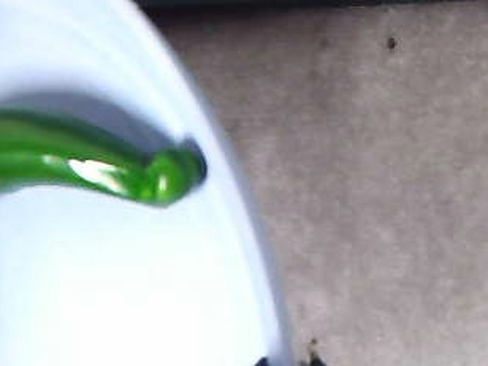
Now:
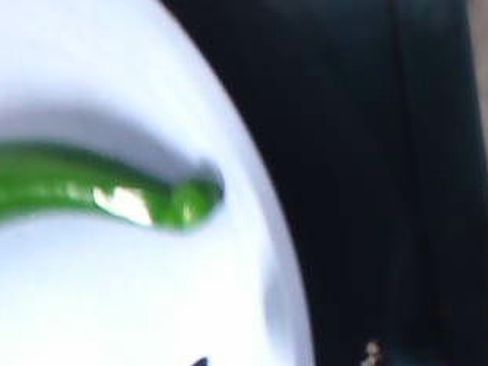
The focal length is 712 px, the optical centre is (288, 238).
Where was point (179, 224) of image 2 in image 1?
moved
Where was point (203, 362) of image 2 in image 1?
on the gripper
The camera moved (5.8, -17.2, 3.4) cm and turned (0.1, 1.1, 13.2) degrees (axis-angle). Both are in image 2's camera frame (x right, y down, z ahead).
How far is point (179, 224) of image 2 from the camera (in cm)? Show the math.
In image 1: it moved, so can't triangulate
Depth ≈ 14.8 cm
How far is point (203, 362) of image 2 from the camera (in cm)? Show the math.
In image 1: it moves with the camera, so can't triangulate
Depth ≈ 12.7 cm
